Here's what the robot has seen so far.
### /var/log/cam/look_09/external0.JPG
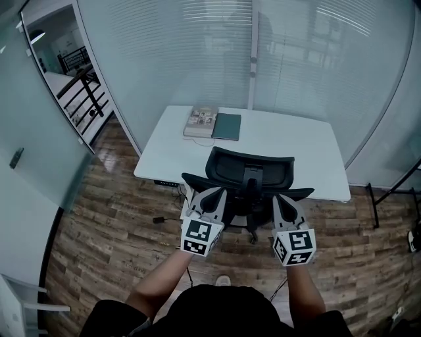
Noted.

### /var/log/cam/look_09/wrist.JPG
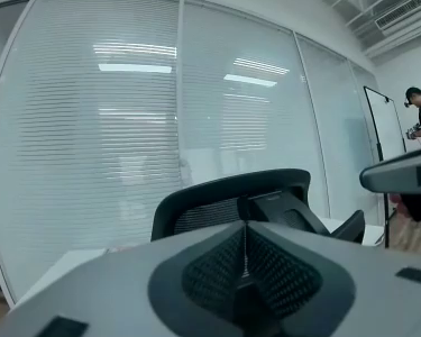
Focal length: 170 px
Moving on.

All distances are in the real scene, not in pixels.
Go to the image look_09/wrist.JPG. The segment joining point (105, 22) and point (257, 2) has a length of 1296 millimeters.
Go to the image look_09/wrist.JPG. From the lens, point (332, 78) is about 1330 millimeters away.
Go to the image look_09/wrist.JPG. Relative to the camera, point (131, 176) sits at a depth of 798 millimeters.
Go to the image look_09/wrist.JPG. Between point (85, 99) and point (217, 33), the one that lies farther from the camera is point (217, 33).
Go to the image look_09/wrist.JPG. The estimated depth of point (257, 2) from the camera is 1051 millimeters.
